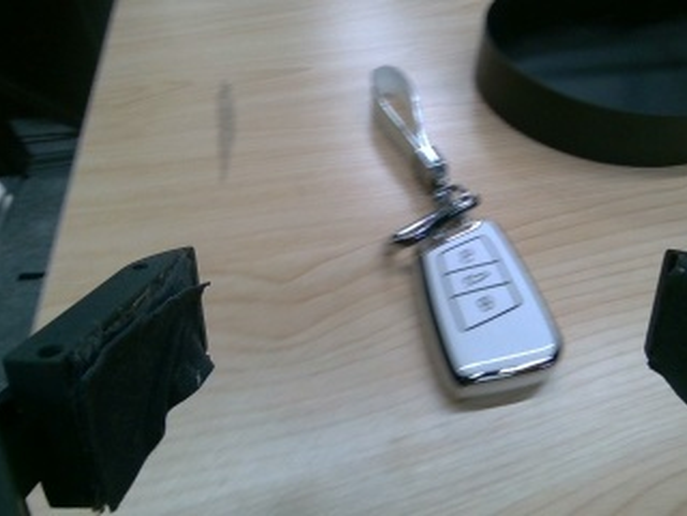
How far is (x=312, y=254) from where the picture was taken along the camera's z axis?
195 mm

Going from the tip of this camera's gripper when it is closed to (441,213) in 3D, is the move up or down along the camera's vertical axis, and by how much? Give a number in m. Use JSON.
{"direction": "up", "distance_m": 0.020}

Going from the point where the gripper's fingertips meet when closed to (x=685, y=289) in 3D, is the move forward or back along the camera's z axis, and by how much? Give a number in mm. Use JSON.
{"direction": "back", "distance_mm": 34}

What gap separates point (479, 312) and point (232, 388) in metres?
0.087

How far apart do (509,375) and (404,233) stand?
6.9cm

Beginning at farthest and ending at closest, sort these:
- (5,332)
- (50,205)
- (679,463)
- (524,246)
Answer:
(50,205)
(5,332)
(524,246)
(679,463)

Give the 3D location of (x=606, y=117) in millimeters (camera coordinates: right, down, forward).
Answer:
(122, -65, 206)

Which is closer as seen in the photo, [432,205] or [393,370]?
[393,370]

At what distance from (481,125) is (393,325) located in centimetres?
13.5

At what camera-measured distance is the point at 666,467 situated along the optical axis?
0.438 ft

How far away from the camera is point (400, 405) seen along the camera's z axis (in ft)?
0.498

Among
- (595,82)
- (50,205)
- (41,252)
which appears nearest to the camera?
(595,82)

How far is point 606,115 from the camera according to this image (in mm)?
205

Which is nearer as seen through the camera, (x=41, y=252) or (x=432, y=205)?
(x=432, y=205)

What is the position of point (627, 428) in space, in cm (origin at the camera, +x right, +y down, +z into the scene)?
(9.1, 5.5, 14.2)

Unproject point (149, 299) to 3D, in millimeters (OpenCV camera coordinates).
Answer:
(-31, 7, 77)

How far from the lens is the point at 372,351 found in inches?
6.49

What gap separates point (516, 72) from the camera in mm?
225

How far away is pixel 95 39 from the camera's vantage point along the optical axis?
113.1 cm

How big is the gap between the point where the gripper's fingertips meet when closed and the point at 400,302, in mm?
69

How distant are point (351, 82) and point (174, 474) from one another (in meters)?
0.224

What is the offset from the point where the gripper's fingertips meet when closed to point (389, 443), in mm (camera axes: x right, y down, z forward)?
(-4, 56, 34)

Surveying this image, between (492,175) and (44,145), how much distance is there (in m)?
1.391

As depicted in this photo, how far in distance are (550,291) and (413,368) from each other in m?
0.065

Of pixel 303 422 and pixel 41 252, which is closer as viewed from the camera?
pixel 303 422

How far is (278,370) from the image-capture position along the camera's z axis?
162 mm

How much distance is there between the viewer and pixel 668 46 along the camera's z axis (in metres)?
0.288
